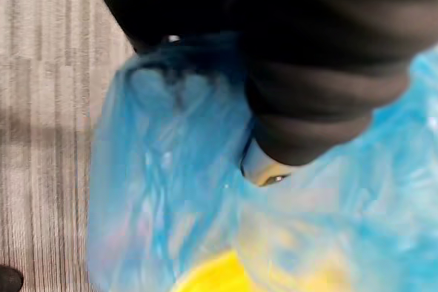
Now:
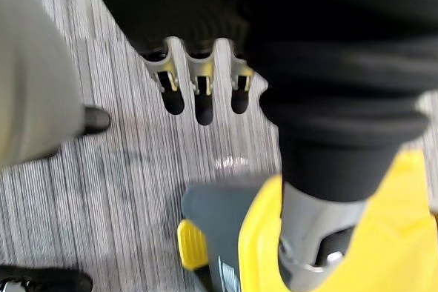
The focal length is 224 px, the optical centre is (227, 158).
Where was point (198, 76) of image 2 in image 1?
moved
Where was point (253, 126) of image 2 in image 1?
hidden
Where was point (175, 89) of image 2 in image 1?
moved
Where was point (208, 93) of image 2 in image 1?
moved
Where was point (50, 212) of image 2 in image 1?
out of view
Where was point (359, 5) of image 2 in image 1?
on the gripper
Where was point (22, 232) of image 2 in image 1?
out of view
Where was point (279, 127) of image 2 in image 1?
on the gripper
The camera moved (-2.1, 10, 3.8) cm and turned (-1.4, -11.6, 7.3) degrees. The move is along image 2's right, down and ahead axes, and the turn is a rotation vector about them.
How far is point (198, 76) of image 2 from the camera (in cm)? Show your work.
In image 1: it moved, so can't triangulate
Depth ~ 15.7 cm
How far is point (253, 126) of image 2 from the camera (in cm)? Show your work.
In image 1: hidden, so can't triangulate
Depth ~ 68.7 cm
